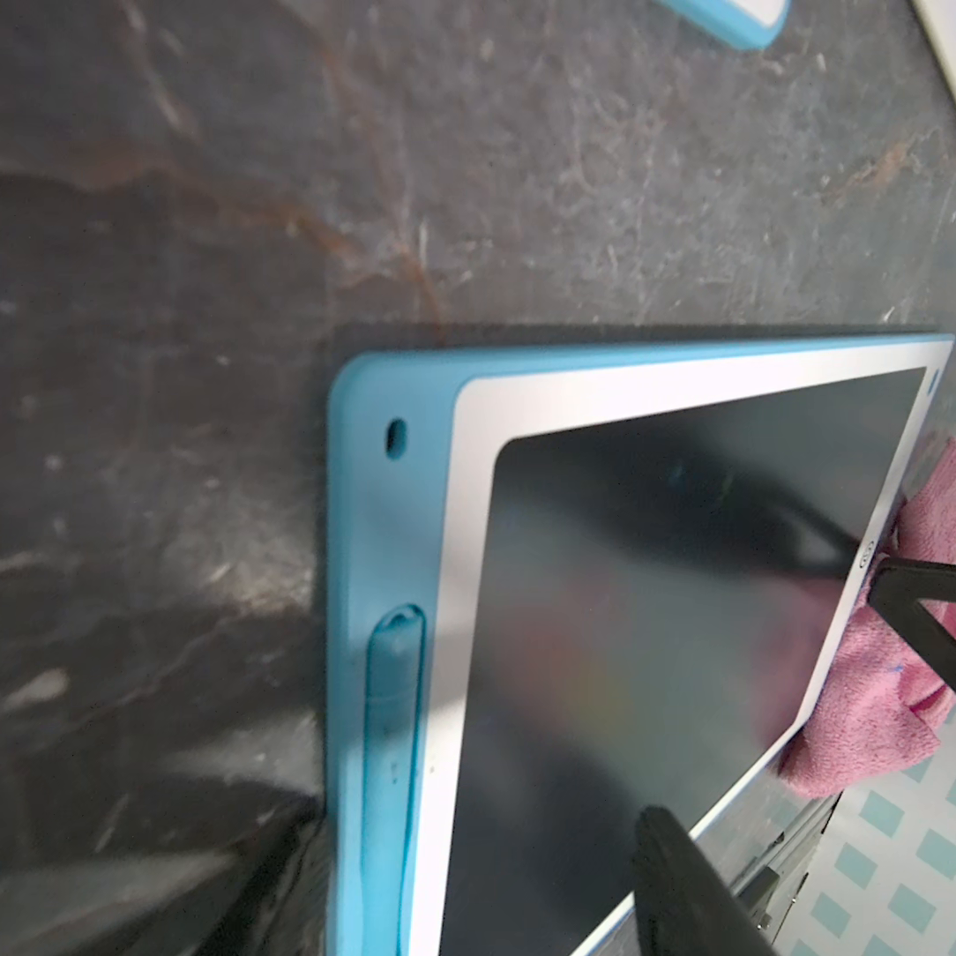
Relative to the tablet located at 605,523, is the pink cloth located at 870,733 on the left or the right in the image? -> right
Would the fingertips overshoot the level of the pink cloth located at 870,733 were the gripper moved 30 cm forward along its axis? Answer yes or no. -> yes
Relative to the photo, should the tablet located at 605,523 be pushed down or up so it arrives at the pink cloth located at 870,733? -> down
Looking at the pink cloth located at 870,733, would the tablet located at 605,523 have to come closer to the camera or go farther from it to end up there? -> farther
